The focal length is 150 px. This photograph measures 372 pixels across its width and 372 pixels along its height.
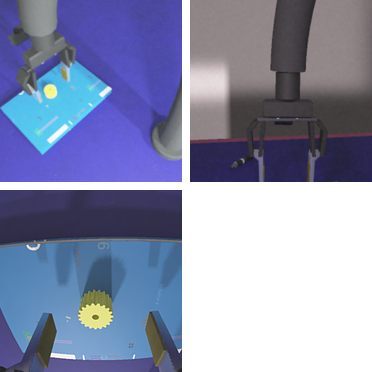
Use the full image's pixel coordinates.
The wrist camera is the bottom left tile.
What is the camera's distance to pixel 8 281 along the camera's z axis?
0.140 metres

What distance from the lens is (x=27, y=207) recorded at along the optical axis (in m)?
0.120

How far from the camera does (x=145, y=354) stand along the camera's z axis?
0.594 ft

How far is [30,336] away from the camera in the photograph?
17.8 cm

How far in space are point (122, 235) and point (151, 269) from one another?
1.52 inches

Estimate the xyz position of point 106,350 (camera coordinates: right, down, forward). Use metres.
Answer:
(0.019, 0.087, 0.178)

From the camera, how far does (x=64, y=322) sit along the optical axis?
159 mm

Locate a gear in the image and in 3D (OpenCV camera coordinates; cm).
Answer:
(96, 308), at (0.4, 2.2, 12.1)

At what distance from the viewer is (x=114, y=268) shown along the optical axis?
4.95 inches

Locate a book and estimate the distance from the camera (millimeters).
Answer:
[110, 272], 127 millimeters

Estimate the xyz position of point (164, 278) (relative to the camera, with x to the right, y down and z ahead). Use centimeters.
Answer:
(6.6, -0.2, 12.6)

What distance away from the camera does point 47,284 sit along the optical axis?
5.43 inches

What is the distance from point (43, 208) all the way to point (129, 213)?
0.076 m

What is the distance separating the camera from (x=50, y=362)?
0.769ft
